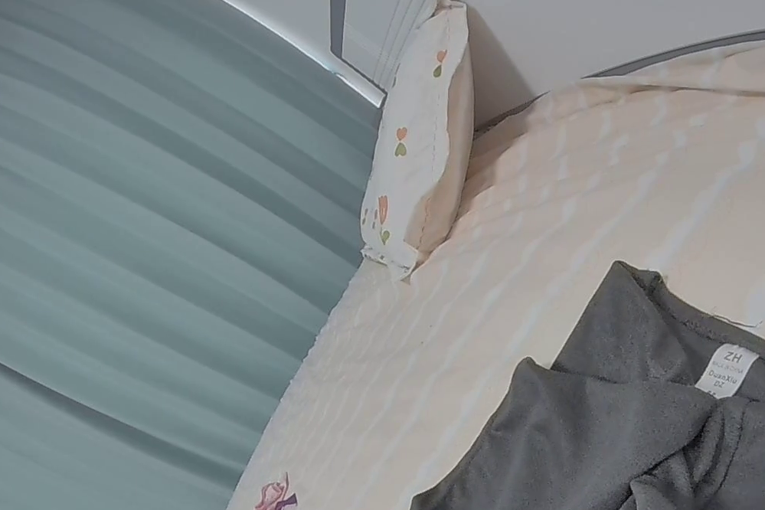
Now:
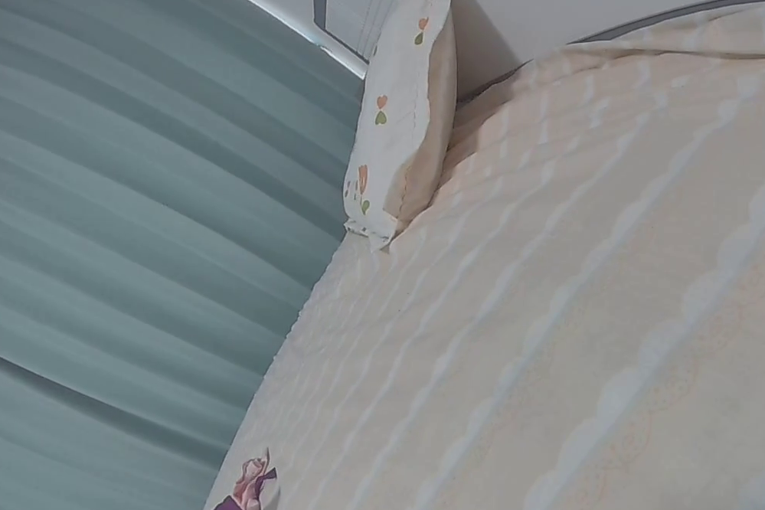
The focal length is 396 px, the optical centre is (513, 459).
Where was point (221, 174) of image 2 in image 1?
[239, 199]
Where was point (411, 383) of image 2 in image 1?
[437, 417]
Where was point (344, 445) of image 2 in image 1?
[368, 475]
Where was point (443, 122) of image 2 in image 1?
[462, 154]
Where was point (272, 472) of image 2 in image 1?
[292, 498]
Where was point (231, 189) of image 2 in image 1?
[249, 214]
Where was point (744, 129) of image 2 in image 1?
[763, 173]
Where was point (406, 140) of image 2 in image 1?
[426, 172]
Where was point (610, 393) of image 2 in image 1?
hidden
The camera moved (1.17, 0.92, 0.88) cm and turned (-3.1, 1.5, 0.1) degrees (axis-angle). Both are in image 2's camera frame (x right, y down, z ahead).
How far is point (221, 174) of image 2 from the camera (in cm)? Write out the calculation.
In image 1: (239, 199)
Lens distortion: too large to triangulate
Depth ≈ 97.3 cm
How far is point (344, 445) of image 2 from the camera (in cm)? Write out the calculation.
In image 1: (368, 475)
Lens distortion: too large to triangulate
Depth ≈ 37.7 cm
